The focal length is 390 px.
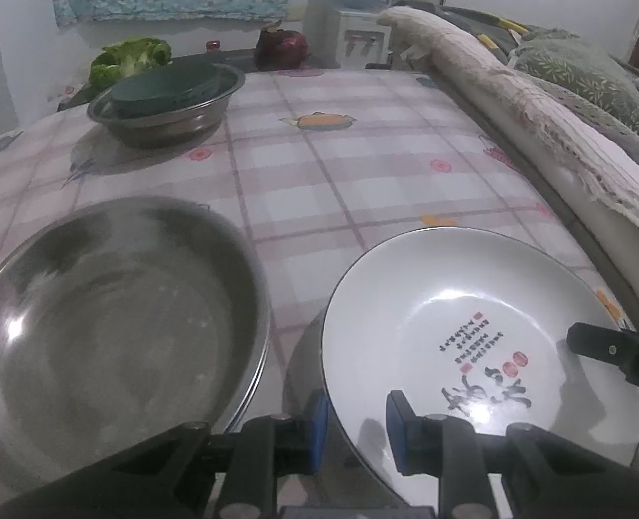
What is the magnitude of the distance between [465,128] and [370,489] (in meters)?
0.412

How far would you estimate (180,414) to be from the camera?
177 millimetres

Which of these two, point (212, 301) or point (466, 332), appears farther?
point (212, 301)

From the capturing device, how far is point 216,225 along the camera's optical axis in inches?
8.77

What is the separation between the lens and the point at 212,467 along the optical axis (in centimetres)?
8.4

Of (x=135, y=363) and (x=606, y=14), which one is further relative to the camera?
(x=606, y=14)

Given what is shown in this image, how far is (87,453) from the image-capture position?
0.512 feet

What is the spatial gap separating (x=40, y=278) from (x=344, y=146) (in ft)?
0.929

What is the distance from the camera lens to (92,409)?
0.174 metres

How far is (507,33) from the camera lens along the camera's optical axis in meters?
0.749

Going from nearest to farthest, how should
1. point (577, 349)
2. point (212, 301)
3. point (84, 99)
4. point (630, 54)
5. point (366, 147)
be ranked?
1. point (577, 349)
2. point (212, 301)
3. point (366, 147)
4. point (84, 99)
5. point (630, 54)

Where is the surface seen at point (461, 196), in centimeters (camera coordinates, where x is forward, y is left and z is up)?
(32.1, -12.0, 5.7)

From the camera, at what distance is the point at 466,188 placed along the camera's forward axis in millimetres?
330

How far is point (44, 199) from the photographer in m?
0.303

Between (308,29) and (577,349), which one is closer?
(577,349)

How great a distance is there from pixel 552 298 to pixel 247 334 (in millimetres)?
174

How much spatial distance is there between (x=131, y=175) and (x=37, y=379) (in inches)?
7.94

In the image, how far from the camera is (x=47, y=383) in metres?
0.181

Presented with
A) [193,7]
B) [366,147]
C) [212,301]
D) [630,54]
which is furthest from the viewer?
[630,54]

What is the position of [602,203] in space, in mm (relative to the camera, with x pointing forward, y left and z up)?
(304, -267, 63)

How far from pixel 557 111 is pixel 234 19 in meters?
1.856

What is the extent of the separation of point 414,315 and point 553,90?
45.4cm

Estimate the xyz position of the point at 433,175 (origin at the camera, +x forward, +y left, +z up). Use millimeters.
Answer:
(341, -101, 78)
